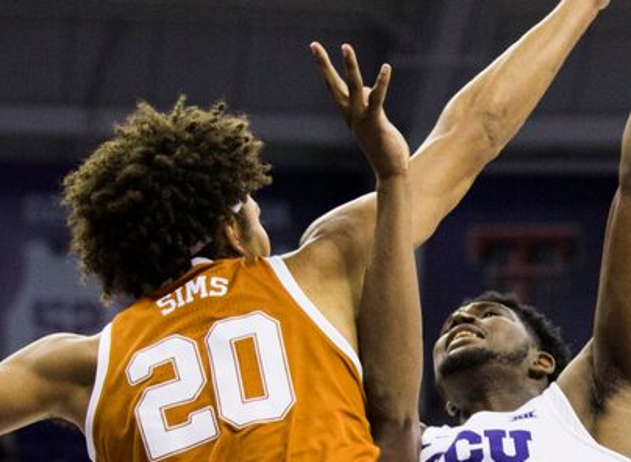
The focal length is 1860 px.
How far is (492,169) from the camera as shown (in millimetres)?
21689

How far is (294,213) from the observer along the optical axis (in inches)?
845

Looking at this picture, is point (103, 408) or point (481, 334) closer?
point (103, 408)

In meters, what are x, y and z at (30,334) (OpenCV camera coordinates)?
(-3.17, 1.16, 20.60)

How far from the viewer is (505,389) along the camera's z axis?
4524 millimetres

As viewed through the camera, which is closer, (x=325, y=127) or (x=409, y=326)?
(x=409, y=326)

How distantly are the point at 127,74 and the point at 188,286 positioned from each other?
16100 mm

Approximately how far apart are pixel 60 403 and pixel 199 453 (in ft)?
1.17

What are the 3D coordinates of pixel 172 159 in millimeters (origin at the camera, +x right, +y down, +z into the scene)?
(-281, -140, 3666)

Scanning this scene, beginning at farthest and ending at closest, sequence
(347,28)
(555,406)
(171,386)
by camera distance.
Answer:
(347,28) > (555,406) > (171,386)

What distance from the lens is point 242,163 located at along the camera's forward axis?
371 cm

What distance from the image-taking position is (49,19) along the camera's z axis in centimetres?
1903

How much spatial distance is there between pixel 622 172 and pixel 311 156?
17.0 metres

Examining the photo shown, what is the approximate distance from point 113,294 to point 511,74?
1.03 m

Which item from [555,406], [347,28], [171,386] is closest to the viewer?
[171,386]

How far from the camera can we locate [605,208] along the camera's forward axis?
22.0 meters

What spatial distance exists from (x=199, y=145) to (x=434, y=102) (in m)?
15.5

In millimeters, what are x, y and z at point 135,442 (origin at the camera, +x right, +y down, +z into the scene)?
(-343, 403, 3528)

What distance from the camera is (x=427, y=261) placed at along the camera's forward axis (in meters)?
21.4

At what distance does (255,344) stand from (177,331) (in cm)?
16

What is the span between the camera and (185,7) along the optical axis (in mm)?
19027

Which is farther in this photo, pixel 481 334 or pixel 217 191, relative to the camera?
pixel 481 334

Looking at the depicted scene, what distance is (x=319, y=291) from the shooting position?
365cm
